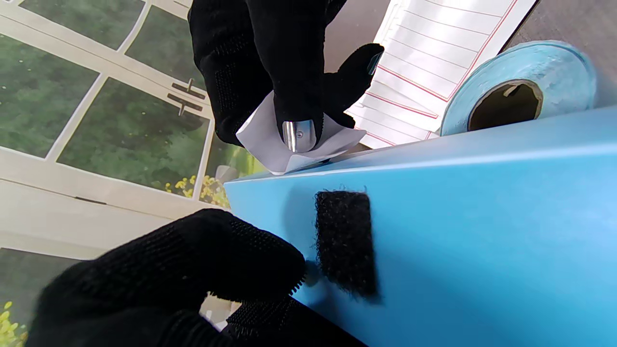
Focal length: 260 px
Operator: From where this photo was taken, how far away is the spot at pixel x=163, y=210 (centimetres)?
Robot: approximately 44.7 cm
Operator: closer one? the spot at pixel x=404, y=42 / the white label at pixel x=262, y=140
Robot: the white label at pixel x=262, y=140
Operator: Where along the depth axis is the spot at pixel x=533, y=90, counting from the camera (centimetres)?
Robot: approximately 14.5 cm
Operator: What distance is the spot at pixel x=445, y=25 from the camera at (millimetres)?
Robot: approximately 261 mm
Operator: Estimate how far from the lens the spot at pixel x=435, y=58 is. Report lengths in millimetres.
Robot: approximately 275 mm
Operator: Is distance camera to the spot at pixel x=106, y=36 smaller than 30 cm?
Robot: no
